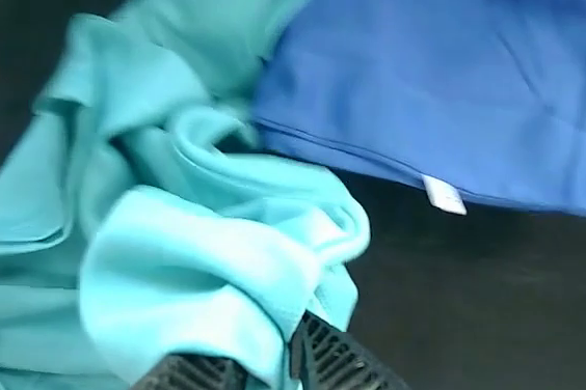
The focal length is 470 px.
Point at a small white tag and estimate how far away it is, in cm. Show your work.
Location: (444, 193)
Endpoints: (438, 208), (448, 184)
Apparent size = sqrt((448 - 438)^2 + (208 - 184)^2) = 26 px
True size ≈ 1.3 cm
Distance from the camera = focal length * true size / apparent size = 470 * 1.3 / 26 = 23.5 cm
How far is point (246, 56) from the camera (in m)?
0.23
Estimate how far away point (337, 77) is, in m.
0.23
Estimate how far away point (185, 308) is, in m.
0.12
